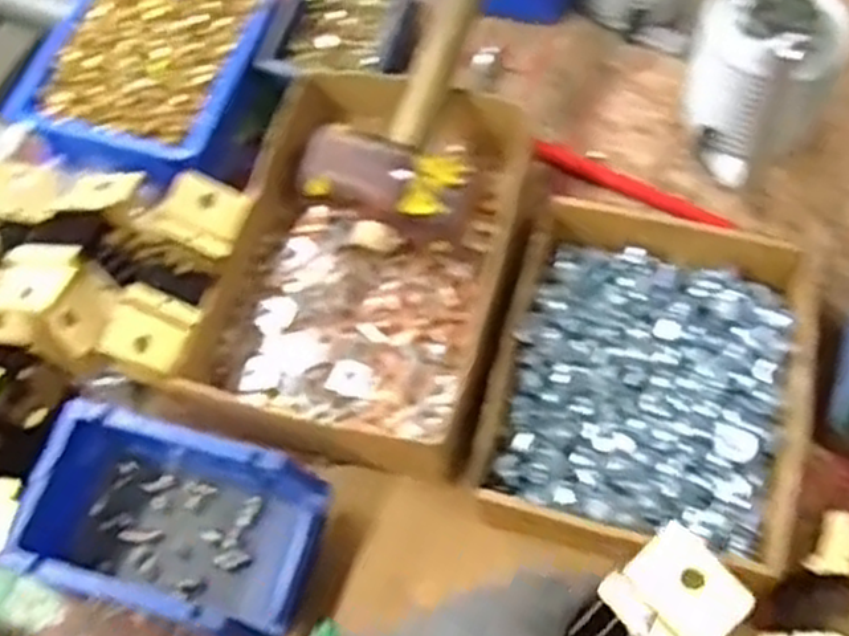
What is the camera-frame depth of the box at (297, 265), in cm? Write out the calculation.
Edges: (402, 79), (304, 453)
True size parallel to the image plane ≈ 26.4 cm
Apparent size = √((402 − 304)² + (453 − 79)²) = 387 px
Focal length ≈ 1000 px
Distance = focal length × true size / apparent size = 1000 × 26.4 / 387 = 68.2 cm
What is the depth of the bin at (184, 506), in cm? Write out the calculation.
Edges: (29, 475), (313, 563)
True size parallel to the image plane ≈ 17.5 cm
Apparent size = √((313 − 29)² + (563 − 475)²) = 297 px
Distance = focal length × true size / apparent size = 1000 × 17.5 / 297 = 58.9 cm
